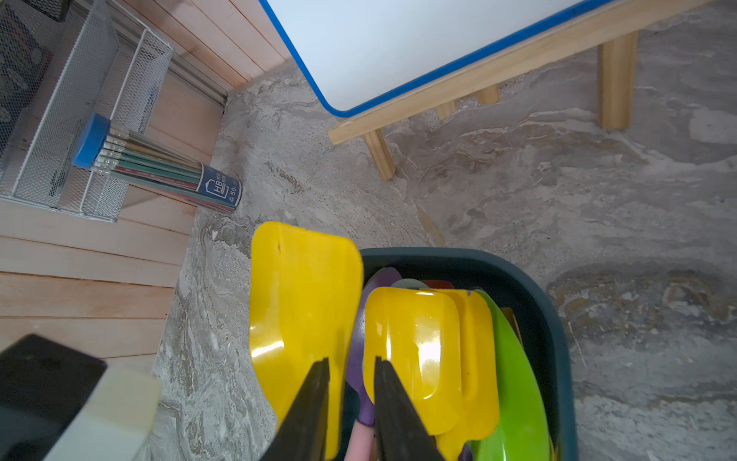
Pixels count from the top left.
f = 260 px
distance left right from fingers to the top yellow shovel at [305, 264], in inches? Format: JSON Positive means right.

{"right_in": -1.0}

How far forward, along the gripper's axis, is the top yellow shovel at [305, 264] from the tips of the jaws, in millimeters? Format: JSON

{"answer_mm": 44}

